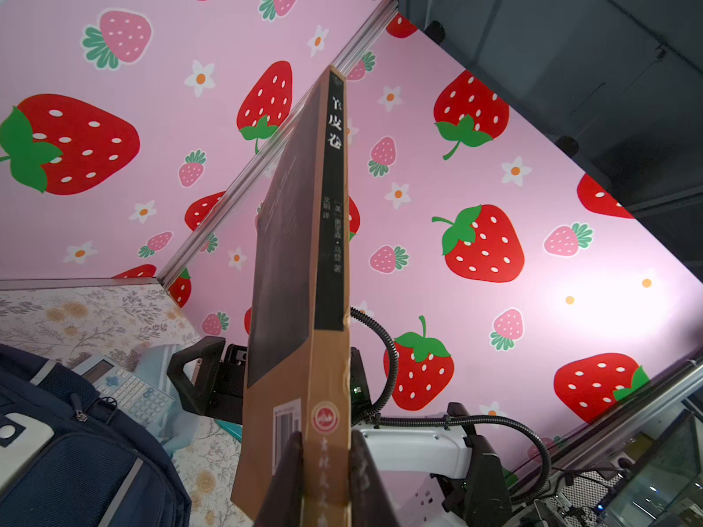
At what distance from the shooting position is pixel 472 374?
0.741 m

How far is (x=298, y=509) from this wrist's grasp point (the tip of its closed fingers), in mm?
30

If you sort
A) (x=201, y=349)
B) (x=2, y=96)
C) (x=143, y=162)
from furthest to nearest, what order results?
(x=143, y=162), (x=2, y=96), (x=201, y=349)

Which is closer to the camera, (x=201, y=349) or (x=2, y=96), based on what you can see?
(x=201, y=349)

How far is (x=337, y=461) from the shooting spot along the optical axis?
3.00 inches

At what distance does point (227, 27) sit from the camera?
513mm

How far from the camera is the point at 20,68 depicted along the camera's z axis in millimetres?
343

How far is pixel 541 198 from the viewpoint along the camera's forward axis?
724 mm

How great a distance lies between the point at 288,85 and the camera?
2.380 feet

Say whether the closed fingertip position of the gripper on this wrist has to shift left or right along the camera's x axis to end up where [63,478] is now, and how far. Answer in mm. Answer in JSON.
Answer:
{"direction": "left", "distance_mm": 320}

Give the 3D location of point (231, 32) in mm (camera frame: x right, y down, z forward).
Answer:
(-217, -384, 526)

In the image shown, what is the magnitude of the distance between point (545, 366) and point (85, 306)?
1.023 metres

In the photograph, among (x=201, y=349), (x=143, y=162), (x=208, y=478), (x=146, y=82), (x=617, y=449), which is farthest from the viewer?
(x=617, y=449)

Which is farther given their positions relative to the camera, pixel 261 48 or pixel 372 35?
pixel 372 35

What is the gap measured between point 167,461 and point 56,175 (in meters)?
0.465

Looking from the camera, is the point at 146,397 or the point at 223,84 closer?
the point at 146,397

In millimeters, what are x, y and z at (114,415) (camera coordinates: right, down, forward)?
(-358, 214, 405)

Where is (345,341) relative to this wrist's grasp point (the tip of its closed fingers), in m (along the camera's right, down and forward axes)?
(0.007, -0.031, 0.003)

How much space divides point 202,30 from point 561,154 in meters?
0.766

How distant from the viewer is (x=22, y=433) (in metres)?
0.304

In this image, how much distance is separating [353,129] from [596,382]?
0.808 meters

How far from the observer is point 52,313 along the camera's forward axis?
0.497 m

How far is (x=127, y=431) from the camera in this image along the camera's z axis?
1.302ft

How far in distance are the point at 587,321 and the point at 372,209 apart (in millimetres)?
548

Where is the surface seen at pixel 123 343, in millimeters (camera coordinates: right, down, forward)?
(-481, 157, 574)

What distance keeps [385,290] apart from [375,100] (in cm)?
46.4

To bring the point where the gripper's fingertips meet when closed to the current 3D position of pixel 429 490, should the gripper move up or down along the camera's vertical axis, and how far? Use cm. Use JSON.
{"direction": "down", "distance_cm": 25.7}
